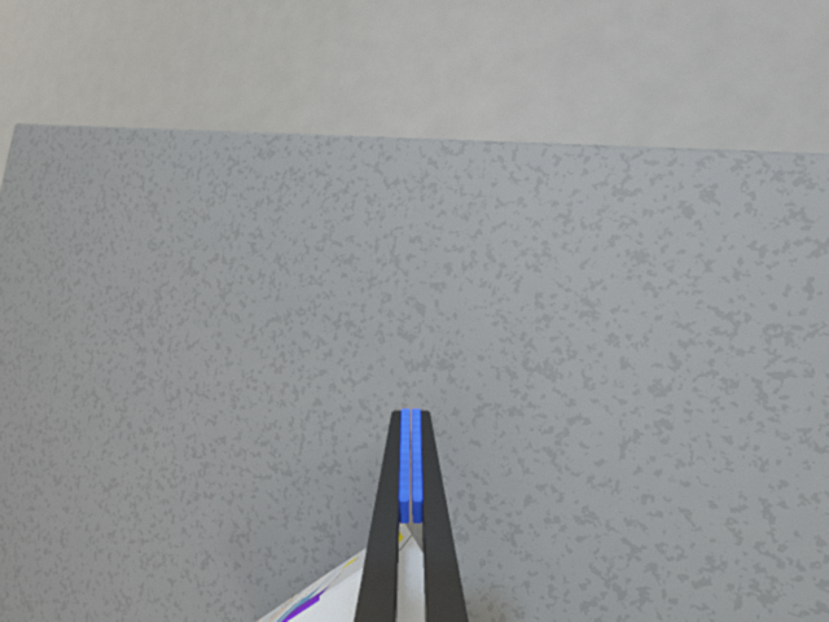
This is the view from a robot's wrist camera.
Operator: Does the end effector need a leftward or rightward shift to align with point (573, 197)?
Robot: right
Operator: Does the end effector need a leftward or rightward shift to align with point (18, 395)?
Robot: left
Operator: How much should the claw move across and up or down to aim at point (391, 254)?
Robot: left by 7 millimeters, then up by 36 millimeters
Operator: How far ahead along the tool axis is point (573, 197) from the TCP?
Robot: approximately 35 millimeters
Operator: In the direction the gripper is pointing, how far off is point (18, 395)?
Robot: approximately 73 millimeters
